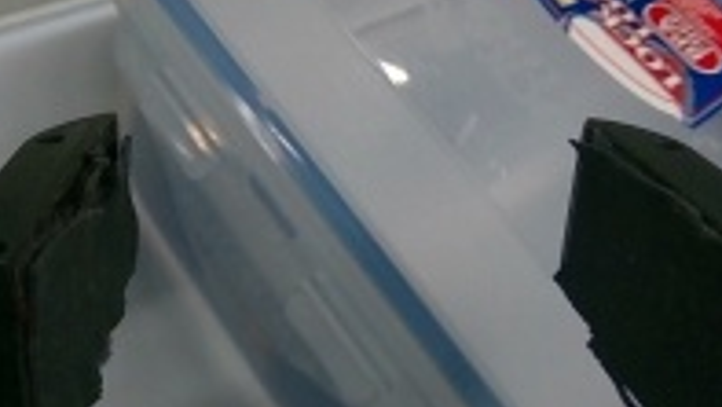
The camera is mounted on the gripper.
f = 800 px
Looking from the camera, how much further away is pixel (126, 335) than pixel (335, 31)?
1. 8.1 cm 2. 3.1 cm 3. 5.0 cm 4. 13.2 cm
2
Say the depth of pixel (459, 170).
1. 13.0 cm 2. 19.6 cm
1
nearer the camera? pixel (573, 82) or pixel (284, 269)
1. pixel (573, 82) 2. pixel (284, 269)
2
Tell me the distance between the camera and pixel (185, 353).
1. 29.8 cm 2. 16.9 cm
2
Pixel (284, 269) and pixel (573, 82): distance?
1. 6.4 cm 2. 10.1 cm
1
I'm wondering how far pixel (185, 353) is from pixel (459, 170).
1. 7.6 cm 2. 2.2 cm 3. 4.0 cm
1
What's the camera's distance to pixel (426, 170)?
1. 23.9 cm 2. 12.7 cm
2
